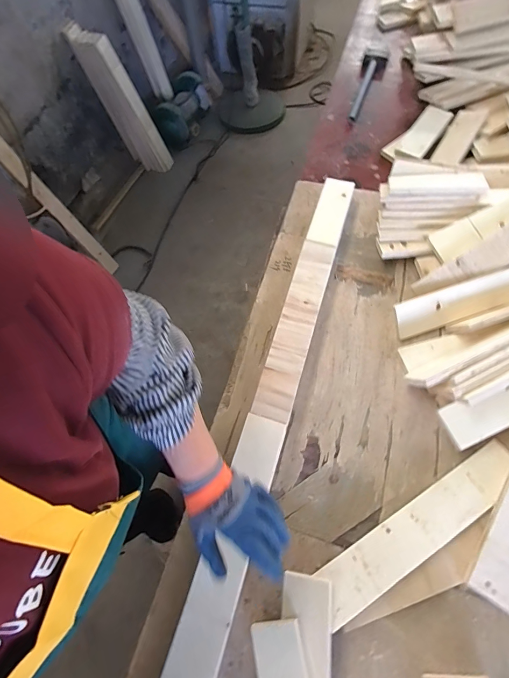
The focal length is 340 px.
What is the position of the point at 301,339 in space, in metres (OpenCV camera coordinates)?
(0.092, 0.001, 0.665)

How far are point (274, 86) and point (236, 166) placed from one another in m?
0.714

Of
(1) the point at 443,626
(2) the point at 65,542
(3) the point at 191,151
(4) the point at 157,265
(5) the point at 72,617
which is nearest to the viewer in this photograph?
(2) the point at 65,542

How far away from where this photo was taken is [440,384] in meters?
0.587

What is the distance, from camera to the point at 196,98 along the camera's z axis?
6.237 feet

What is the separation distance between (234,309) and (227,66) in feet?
6.044

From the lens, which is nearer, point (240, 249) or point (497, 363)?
point (497, 363)

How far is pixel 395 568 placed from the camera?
517 millimetres

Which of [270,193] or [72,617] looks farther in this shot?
[270,193]

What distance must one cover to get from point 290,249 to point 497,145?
0.595 metres

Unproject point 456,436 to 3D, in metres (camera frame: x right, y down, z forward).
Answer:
(0.340, 0.165, 0.572)

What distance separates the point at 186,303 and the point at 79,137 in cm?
99.6

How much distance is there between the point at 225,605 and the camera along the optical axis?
1.612 ft

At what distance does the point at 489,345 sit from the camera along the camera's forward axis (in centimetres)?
60.5

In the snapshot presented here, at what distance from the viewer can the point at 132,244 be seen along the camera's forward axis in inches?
69.65

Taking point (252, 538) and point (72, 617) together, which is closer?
point (72, 617)

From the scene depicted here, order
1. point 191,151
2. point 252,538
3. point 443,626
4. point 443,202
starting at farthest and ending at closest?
point 191,151, point 443,202, point 443,626, point 252,538

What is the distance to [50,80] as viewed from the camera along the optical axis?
143.6 cm

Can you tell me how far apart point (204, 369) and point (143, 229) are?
89.9 cm

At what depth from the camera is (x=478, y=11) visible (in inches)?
36.97

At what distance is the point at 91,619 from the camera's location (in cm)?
115.0

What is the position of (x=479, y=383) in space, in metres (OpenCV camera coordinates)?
(0.377, 0.075, 0.570)

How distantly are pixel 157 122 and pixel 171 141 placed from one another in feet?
0.398
